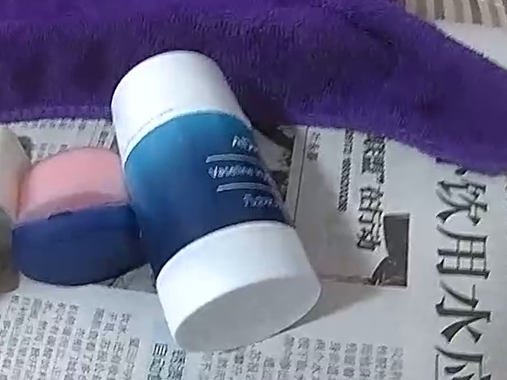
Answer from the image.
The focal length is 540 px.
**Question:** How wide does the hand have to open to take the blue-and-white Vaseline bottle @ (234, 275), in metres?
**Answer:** About 0.033 metres.

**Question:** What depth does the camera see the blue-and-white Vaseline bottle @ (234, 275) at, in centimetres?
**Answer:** About 10.9 centimetres from the camera.

